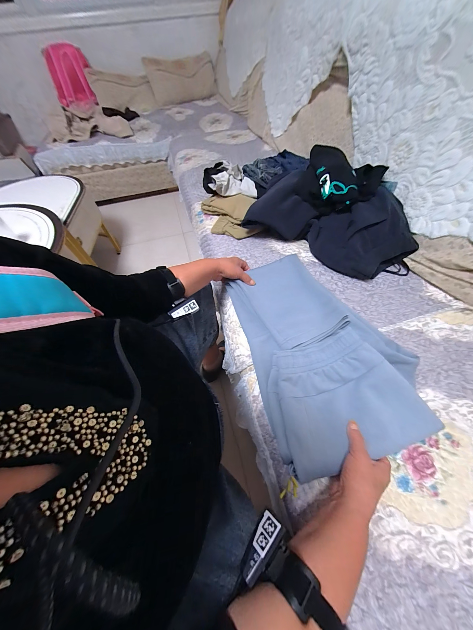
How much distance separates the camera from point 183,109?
1.619 metres

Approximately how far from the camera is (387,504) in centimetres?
33.0

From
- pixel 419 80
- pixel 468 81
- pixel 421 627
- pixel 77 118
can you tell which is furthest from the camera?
pixel 77 118

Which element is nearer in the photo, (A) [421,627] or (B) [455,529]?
(A) [421,627]

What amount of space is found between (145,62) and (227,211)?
1.701m

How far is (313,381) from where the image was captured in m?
0.417

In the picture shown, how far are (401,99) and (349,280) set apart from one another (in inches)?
20.04

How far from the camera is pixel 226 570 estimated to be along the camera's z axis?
27.2 centimetres

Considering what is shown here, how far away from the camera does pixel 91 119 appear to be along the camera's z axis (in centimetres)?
131.8

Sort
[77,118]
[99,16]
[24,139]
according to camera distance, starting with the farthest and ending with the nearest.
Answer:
[24,139] > [77,118] > [99,16]

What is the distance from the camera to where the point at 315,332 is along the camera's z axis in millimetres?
482

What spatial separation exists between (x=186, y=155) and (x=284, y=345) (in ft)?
3.918

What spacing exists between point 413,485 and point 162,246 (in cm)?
157.5

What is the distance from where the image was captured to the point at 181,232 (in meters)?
1.435

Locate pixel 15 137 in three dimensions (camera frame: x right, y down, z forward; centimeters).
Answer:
(-166.0, -133.8, 153.3)

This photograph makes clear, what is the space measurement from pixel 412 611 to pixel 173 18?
2.764 metres

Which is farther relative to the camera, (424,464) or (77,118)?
(77,118)

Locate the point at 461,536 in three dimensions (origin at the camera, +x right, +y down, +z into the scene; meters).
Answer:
(0.337, 0.330, 0.304)

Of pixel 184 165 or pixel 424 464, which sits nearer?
pixel 424 464

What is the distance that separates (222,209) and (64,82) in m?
1.865

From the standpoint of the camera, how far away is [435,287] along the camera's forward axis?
0.551 meters

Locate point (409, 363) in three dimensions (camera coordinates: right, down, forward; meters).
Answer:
(0.353, 0.098, 0.415)

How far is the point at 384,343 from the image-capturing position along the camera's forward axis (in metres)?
0.451
